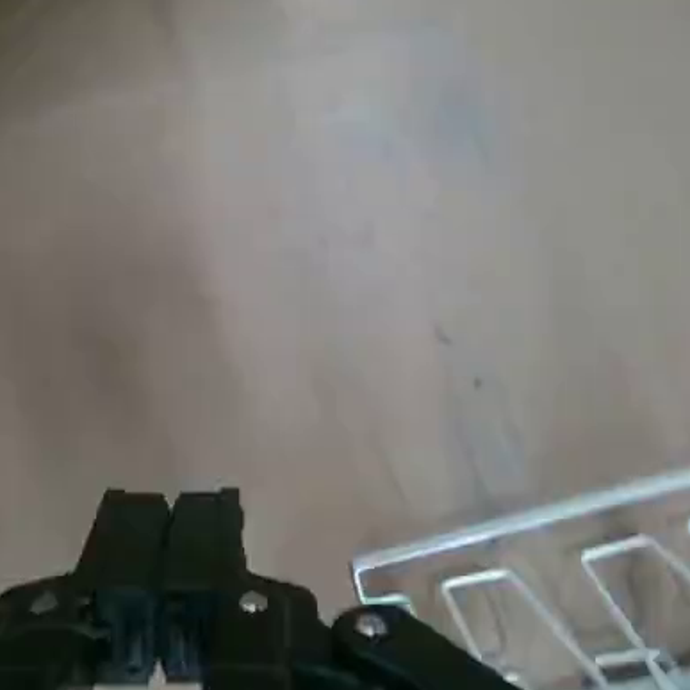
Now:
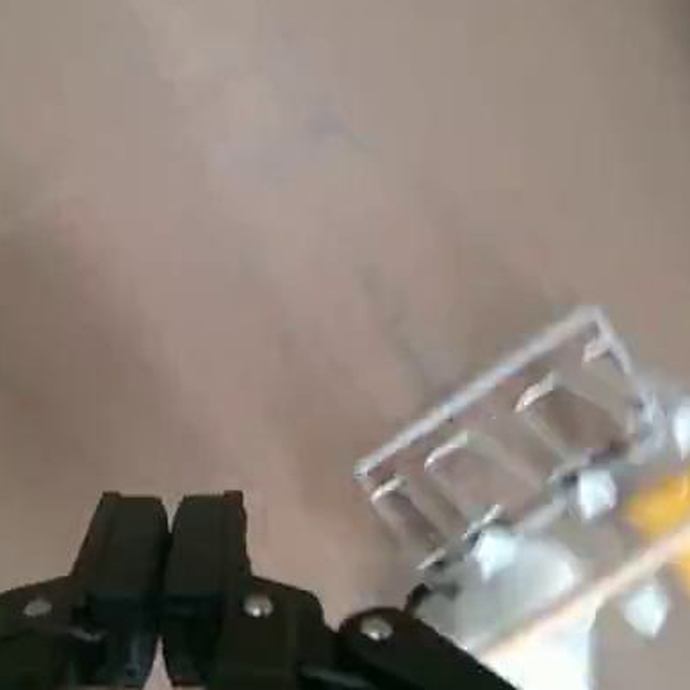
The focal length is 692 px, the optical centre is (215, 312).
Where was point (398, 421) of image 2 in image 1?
[424, 525]
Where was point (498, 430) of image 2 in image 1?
[546, 579]
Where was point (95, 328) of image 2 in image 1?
[93, 289]
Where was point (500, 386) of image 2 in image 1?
[561, 524]
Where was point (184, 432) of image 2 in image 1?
[159, 449]
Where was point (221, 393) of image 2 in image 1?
[219, 417]
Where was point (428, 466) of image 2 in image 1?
[444, 592]
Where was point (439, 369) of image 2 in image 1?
[496, 478]
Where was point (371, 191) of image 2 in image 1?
[482, 229]
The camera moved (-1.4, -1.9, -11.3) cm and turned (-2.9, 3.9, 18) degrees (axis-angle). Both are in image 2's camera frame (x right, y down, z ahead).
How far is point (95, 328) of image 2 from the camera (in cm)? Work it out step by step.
In image 1: (93, 289)
Lens distortion: small
Corrected for the turn = (93, 289) rotated by (2.9, -3.9, -18) degrees = (38, 301)
Shift in x = 38 - 95 = -57 px
Pixels from centre = 38 - 215 = -177 px
Depth = (focal length · move right - pixels from centre · move ahead) / shift = (692 · (-1.4) - (-177) · (-11.3)) / (-57) = (-968.8 - 2000.1) / (-57) = -2968.9 / (-57) = 52.1 cm
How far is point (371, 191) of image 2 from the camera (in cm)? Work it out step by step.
In image 1: (482, 229)
Lens distortion: small
Corrected for the turn = (482, 229) rotated by (2.9, -3.9, -18) degrees = (389, 125)
Shift in y = 125 - 191 = -66 px
Pixels from centre = 125 - 312 = -187 px
Depth = (focal length · move down - pixels from centre · move ahead) / shift = (692 · (-1.9) - (-187) · (-11.3)) / (-66) = (-1314.8 - 2113.1) / (-66) = -3427.9 / (-66) = 51.9 cm
